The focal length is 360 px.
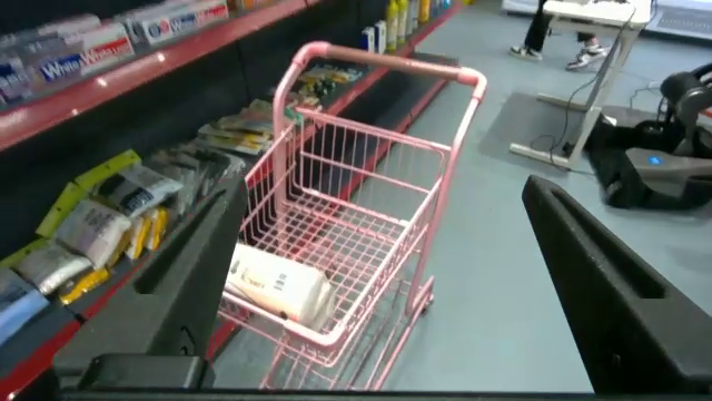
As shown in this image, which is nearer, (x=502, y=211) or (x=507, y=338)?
(x=507, y=338)

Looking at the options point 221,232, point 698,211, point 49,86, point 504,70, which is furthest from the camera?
point 504,70

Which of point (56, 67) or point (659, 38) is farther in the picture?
point (659, 38)

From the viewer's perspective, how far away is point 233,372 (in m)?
1.18

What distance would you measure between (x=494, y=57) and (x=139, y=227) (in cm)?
260.6

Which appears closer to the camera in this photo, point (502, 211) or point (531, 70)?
point (502, 211)

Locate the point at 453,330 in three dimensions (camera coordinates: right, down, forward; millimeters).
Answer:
(338, 435, 1220)

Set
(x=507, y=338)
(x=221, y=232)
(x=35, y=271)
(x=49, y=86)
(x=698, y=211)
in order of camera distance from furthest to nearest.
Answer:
(x=698, y=211) > (x=507, y=338) > (x=35, y=271) > (x=49, y=86) > (x=221, y=232)

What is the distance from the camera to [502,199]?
65.13 inches

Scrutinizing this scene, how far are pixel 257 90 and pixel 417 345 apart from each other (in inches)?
42.21

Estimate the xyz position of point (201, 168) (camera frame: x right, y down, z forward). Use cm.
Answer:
(-42.3, -9.0, 102.1)

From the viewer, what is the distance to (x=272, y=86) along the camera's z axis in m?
1.43

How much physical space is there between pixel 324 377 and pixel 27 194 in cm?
89.7

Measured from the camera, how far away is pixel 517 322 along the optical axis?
4.108ft

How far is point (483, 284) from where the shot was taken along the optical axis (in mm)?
1350

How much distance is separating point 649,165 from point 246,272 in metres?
1.71

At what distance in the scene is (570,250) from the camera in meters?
0.10

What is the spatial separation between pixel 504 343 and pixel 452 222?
0.53m

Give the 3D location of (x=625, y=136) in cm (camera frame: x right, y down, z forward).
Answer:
(133.2, -31.4, 175.7)

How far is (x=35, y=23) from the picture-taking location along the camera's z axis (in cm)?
80.4

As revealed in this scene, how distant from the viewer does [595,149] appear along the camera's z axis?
6.057ft

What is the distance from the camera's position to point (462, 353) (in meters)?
1.17

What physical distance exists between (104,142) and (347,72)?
91.1cm
